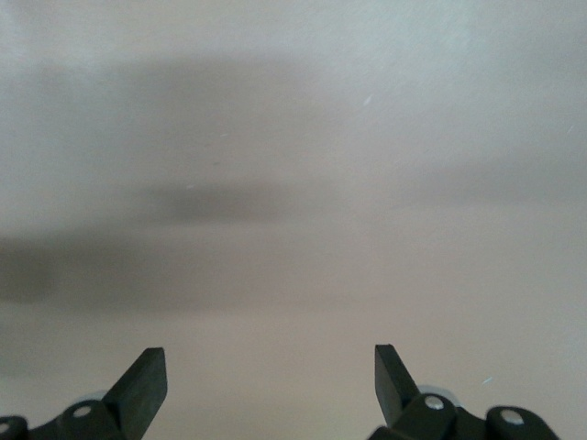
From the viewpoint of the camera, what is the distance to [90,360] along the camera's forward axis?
446mm

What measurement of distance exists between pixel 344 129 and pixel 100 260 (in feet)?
0.962

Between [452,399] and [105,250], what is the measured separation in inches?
18.79

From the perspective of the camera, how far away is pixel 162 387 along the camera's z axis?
147 mm

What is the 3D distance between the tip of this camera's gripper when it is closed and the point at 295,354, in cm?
30.0

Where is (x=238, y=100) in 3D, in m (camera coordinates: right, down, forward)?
(-0.051, -0.108, 0.314)

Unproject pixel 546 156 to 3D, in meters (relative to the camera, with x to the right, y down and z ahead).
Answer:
(0.240, -0.062, 0.337)

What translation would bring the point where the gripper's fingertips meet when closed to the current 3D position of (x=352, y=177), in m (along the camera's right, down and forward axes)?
(0.066, -0.103, 0.181)

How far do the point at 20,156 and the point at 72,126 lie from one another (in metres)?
0.064

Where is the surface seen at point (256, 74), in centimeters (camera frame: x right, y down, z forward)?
(-3.4, -12.7, 30.5)

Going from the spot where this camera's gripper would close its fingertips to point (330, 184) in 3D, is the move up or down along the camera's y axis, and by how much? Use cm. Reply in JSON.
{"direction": "up", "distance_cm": 9.6}

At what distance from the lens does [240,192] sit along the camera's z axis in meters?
0.351

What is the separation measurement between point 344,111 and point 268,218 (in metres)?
0.128

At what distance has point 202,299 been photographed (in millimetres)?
407

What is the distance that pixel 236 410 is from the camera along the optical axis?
0.487m

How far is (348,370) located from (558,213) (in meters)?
0.300

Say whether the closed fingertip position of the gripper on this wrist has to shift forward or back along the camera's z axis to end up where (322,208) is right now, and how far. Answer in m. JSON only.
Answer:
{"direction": "forward", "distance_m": 0.195}

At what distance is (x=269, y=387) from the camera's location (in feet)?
1.536

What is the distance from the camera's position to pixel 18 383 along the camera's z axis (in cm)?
45.8

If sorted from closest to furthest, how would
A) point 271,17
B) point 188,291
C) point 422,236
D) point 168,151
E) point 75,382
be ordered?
point 271,17 < point 168,151 < point 422,236 < point 188,291 < point 75,382

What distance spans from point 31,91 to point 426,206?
1.251ft

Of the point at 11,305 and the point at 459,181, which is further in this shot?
the point at 11,305

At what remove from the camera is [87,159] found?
336mm

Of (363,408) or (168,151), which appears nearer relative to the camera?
(168,151)

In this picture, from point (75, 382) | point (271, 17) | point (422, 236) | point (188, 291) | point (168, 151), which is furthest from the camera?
point (75, 382)

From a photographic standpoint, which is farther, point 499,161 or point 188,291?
point 188,291

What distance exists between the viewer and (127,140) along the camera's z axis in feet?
1.079
